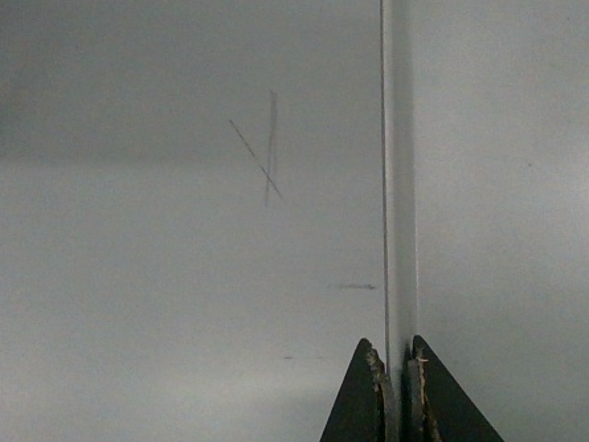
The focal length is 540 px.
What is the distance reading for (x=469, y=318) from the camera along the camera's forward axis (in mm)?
106

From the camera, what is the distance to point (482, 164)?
11.5 cm

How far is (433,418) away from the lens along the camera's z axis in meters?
0.074

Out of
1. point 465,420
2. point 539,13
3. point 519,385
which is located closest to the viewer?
point 465,420

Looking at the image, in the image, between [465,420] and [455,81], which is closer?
[465,420]

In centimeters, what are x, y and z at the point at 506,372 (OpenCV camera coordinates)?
(4.3, 3.1, 10.3)

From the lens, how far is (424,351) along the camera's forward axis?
0.085m

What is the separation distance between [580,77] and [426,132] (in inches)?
1.60

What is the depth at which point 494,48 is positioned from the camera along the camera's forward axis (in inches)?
4.85

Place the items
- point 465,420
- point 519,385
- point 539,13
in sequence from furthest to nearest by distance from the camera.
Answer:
point 539,13 → point 519,385 → point 465,420

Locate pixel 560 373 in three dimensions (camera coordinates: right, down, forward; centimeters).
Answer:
(5.4, 3.1, 10.3)

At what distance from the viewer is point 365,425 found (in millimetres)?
73

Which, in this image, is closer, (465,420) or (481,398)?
(465,420)

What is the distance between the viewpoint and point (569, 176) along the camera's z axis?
0.375 feet

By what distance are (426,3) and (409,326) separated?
0.079m

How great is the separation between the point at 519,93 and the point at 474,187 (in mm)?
26

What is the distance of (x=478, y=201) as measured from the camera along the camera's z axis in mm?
113

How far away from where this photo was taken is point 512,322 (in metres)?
0.105

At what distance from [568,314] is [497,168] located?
0.113ft

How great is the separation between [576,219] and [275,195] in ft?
3.135

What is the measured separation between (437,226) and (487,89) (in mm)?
36

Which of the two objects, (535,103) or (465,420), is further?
(535,103)

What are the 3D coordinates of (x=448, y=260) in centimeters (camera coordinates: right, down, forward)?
(3.2, 0.8, 10.9)
